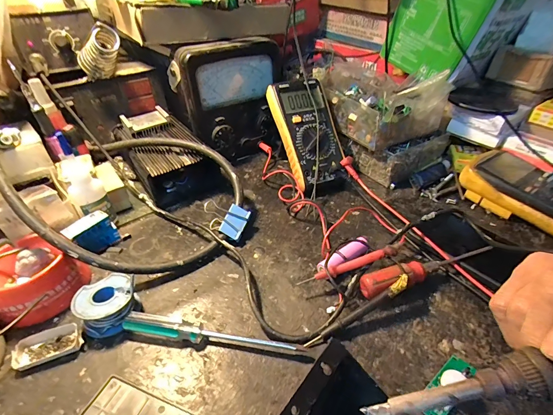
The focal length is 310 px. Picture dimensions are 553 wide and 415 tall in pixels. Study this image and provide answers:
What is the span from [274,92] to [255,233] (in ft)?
0.699

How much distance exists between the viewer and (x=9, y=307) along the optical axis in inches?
11.19

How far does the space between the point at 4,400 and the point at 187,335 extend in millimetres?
143

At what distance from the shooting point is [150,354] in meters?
0.267

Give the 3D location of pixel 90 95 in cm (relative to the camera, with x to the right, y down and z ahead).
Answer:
(-30.2, -18.2, 50.0)

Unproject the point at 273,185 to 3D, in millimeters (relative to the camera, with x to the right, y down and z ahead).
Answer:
(-5, -34, 482)

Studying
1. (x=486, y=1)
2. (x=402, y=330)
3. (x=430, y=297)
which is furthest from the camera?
(x=486, y=1)

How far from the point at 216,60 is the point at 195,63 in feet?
0.112

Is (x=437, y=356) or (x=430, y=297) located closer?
(x=437, y=356)

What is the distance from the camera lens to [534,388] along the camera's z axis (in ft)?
0.441

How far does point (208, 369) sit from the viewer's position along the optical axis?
254mm

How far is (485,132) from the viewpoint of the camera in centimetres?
44.7

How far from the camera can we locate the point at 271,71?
1.660 ft

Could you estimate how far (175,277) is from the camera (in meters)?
0.340

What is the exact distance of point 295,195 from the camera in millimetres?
451

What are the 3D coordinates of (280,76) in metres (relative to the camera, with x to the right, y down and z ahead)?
(0.007, -0.233, 0.548)

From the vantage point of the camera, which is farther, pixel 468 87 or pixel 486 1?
pixel 468 87

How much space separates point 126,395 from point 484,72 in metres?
0.595

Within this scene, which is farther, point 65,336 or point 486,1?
point 486,1

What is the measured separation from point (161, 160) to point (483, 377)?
0.412 m

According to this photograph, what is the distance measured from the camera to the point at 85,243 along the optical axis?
0.360 metres

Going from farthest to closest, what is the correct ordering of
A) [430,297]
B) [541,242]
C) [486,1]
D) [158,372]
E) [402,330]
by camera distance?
1. [486,1]
2. [541,242]
3. [430,297]
4. [402,330]
5. [158,372]

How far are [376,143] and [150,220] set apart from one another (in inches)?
12.95
